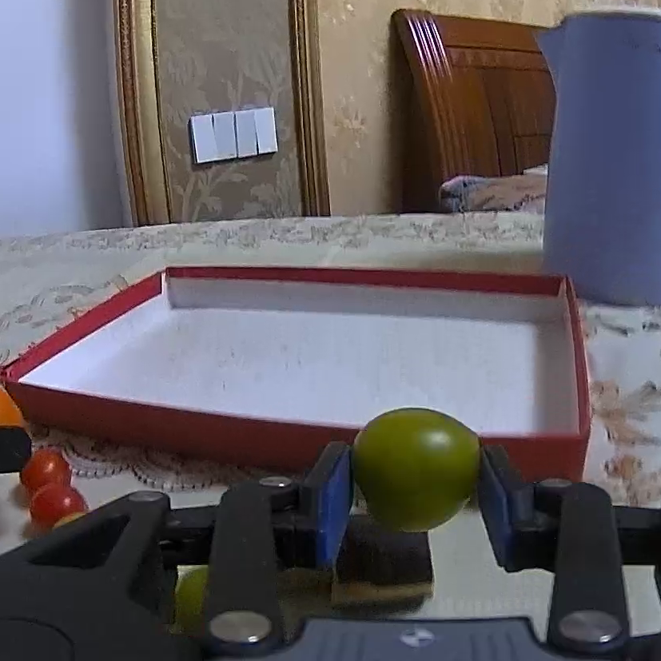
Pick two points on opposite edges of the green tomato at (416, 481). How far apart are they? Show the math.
True span ~ 2.9 cm
Edges: (416, 408), (416, 531)
Apparent span = 531 - 408 = 123 px
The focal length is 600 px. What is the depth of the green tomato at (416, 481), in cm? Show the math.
Depth = focal length * true span / apparent span = 600 * 2.9 / 123 = 14.1 cm
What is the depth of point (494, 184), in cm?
125.8
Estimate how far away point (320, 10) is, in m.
1.146
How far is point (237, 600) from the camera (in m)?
0.062
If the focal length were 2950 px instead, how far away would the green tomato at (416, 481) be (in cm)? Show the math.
Depth = focal length * true span / apparent span = 2950 * 2.9 / 123 = 69.6 cm
